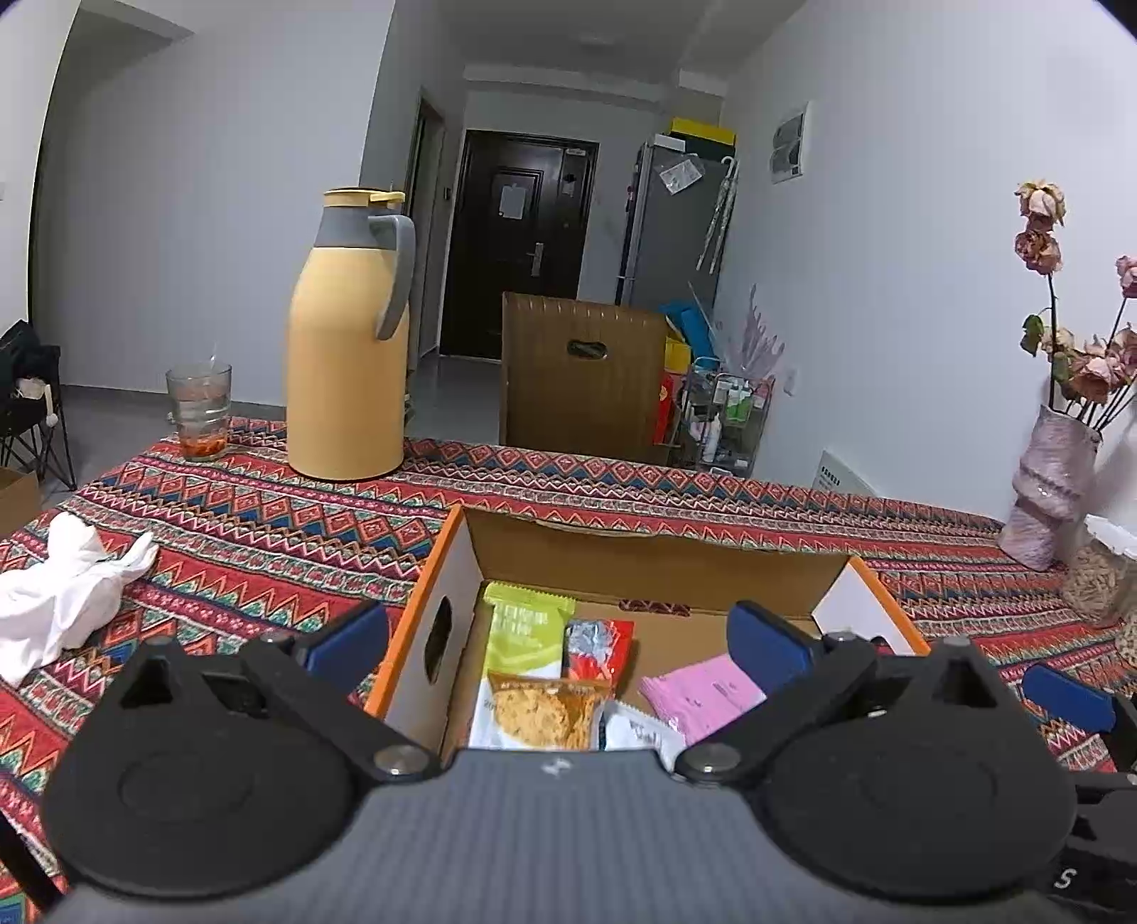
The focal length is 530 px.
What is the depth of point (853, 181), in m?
1.39
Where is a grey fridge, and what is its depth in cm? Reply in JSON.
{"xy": [676, 220], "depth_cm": 275.3}
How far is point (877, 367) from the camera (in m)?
1.30
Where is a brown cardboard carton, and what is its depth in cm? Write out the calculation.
Position in the image: (580, 369)
Opposite edges: (501, 368), (660, 387)
Span in the image = sqrt((660 - 501)**2 + (387 - 368)**2) = 160 px
Real span ~ 37.7 cm
Depth = focal length * real span / span in the image = 530 * 37.7 / 160 = 124.9 cm
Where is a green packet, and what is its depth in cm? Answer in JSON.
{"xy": [530, 625], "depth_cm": 30.2}
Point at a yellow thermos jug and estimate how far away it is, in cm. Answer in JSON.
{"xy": [349, 341], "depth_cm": 49.2}
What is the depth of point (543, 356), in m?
1.16
